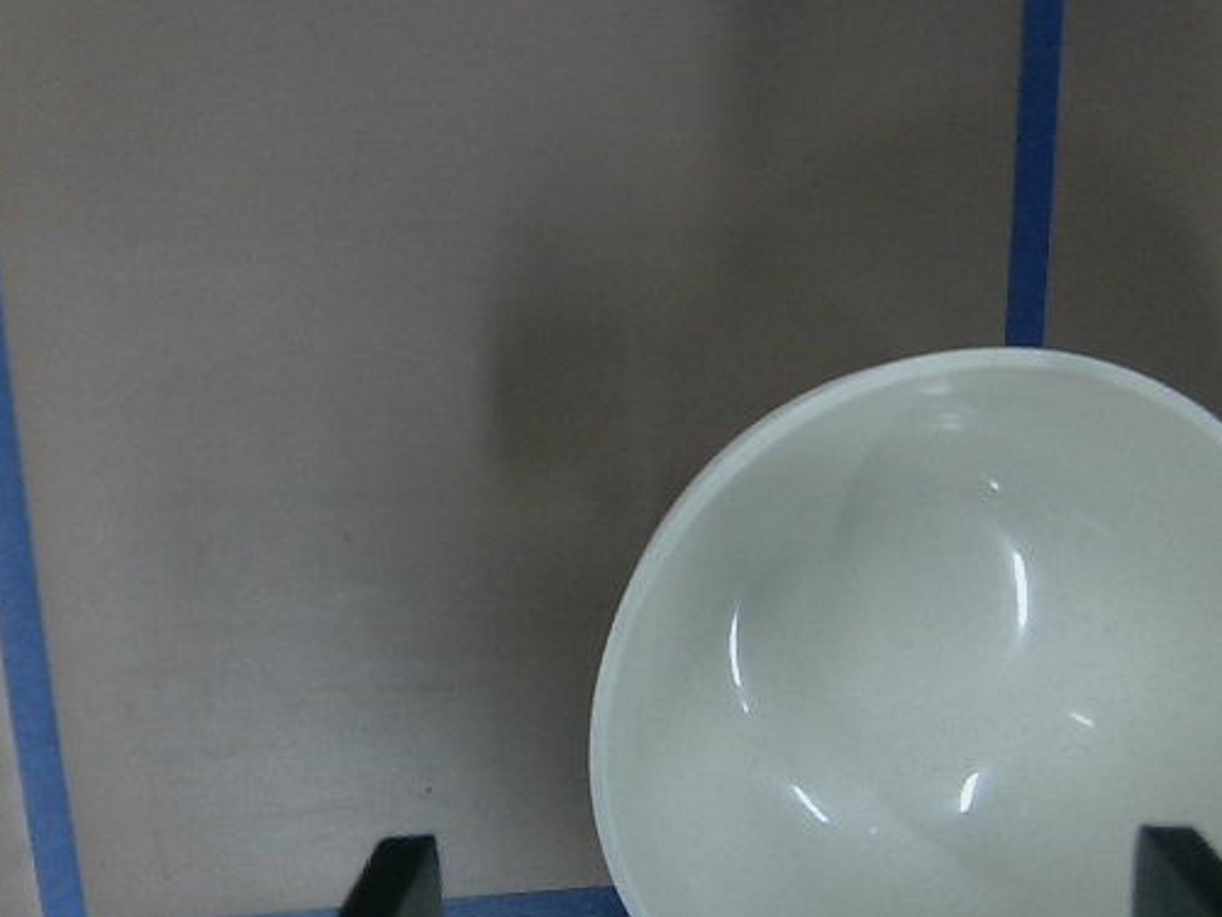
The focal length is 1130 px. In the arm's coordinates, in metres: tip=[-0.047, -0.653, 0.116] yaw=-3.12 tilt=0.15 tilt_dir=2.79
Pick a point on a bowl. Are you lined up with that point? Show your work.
Bowl: at (981, 615)
Where the gripper would land: (679, 603)
Error right in the image ≈ 0.077 m
Error up in the image ≈ -0.008 m
Image right, in the arm's axes = (cos(yaw), sin(yaw)) = (cos(-3.12), sin(-3.12)) = (-1.000, -0.022)
Image up, in the arm's axes = (-sin(yaw), cos(yaw)) = (0.022, -1.000)
Move = error right × image right + error up × image up = 0.077 × (-1.000, -0.022) + (-0.008) × (0.022, -1.000) = (-0.077, 0.006) m
Target = tip + move = (-0.047, -0.653) + (-0.077, 0.006) = (-0.124, -0.647) m
Length of the move = √((-0.077)² + 0.006²) = 0.077 m
Lined up (within 0.02 m)? 0.077 ≥ 0.02, so no
